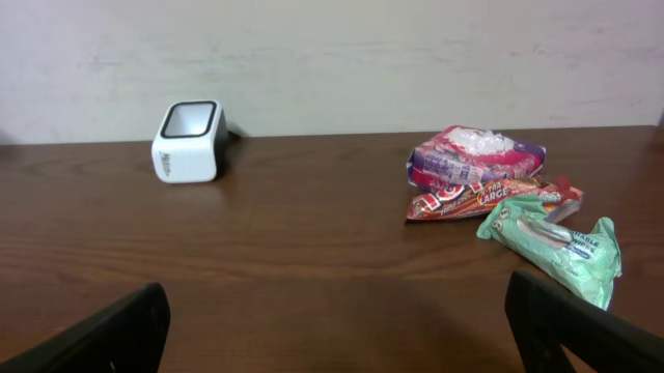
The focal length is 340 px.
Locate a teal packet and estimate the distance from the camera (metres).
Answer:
[556, 244], 0.285 metres

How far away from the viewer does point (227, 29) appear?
20.33 inches

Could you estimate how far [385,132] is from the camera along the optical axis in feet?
1.95

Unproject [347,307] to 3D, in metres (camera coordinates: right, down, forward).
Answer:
(0.015, 0.105, 0.288)

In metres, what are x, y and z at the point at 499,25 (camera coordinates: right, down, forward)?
(0.254, -0.239, 0.498)

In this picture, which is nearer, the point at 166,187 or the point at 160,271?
the point at 160,271

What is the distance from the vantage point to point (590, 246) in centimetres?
27.2

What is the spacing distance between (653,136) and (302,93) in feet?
1.86

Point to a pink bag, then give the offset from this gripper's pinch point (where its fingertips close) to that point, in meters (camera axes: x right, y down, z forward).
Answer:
[476,155], offset (0.168, -0.068, 0.286)

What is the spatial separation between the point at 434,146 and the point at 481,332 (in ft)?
0.72

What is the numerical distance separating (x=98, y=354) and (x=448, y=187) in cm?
37.0

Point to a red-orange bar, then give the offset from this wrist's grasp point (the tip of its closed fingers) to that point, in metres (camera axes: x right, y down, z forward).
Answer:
(488, 197), offset (0.165, -0.022, 0.254)

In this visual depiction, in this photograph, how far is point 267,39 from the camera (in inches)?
20.54

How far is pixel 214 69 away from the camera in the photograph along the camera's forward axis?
548 millimetres

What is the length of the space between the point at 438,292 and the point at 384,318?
0.185 feet

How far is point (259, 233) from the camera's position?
37.9cm

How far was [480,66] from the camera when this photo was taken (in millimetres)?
530

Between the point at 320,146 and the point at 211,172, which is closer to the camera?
the point at 211,172

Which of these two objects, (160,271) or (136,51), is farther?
(136,51)

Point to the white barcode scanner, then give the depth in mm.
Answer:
(189, 140), 459 mm

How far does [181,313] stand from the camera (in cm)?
29.2
